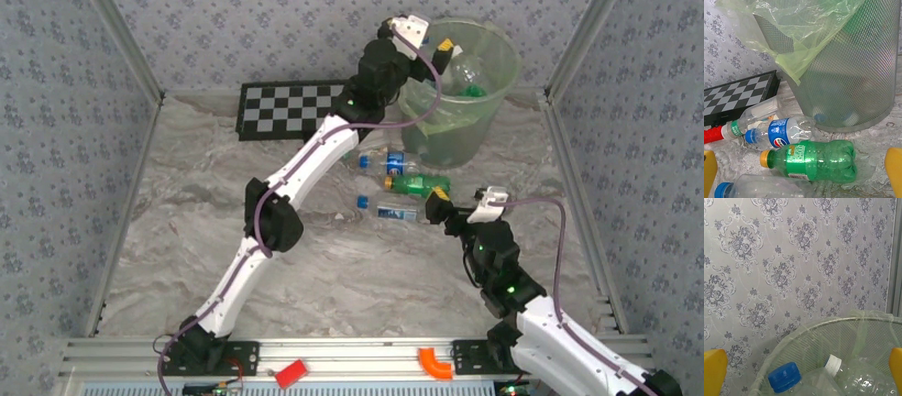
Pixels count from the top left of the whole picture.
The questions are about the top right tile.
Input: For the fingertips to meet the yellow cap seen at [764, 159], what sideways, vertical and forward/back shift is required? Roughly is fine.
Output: left: 6 cm, down: 16 cm, forward: 15 cm
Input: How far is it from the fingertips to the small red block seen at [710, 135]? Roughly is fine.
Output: 43 cm
